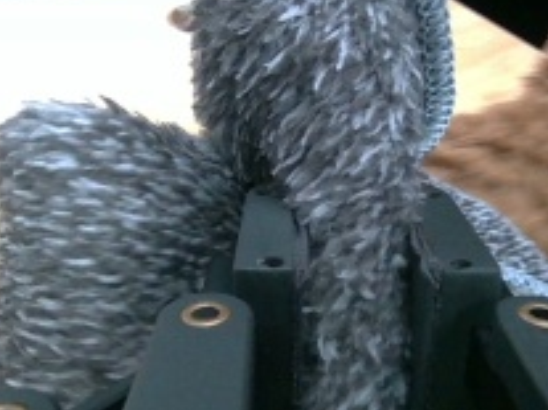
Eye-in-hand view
From the camera's point of view, is the surface at column 485, row 376 or the surface at column 107, row 14 farther away?
surface at column 107, row 14
Which object, the surface at column 313, row 136 or the surface at column 99, row 43, has more distance to the camera?
surface at column 99, row 43
Give me the depth of the grey garment at pixel column 329, row 186. Measure in centimetres. Leave out the unit.
9.5
